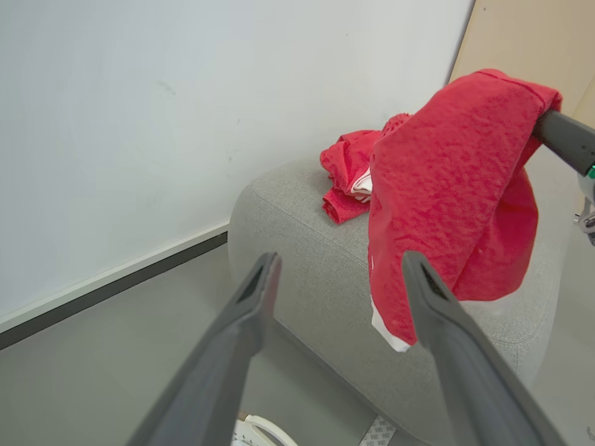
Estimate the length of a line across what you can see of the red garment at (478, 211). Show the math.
Physical span: about 11.5 cm
Edge pixels: (373, 191), (536, 223)
Apparent span = sqrt((536 - 373)^2 + (223 - 191)^2) = 166 px
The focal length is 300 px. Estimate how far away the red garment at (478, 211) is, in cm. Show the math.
Depth = focal length * physical span / apparent span = 300 * 11.5 / 166 = 20.8 cm
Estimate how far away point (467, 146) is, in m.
0.187
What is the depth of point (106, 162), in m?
0.554
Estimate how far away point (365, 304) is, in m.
0.428
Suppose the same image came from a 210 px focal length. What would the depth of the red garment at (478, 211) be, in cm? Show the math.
Depth = focal length * physical span / apparent span = 210 * 11.5 / 166 = 14.5 cm
